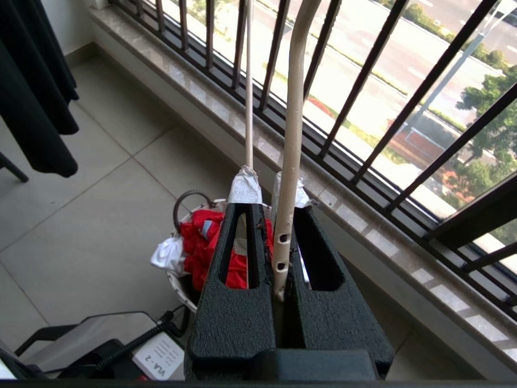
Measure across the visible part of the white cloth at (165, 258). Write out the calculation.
True span ≈ 8.2 cm
Endpoints: (150, 260), (182, 256)
Span in the image = sqrt((182 - 150)^2 + (260 - 256)^2) = 32 px
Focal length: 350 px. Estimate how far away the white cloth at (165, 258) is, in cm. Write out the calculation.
Depth = focal length * true span / span in the image = 350 * 8.2 / 32 = 89.7 cm
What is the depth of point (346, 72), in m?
0.858
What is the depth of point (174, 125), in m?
1.489
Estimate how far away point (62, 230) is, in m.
1.255
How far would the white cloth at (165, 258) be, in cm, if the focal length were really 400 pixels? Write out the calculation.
Depth = focal length * true span / span in the image = 400 * 8.2 / 32 = 102.5 cm
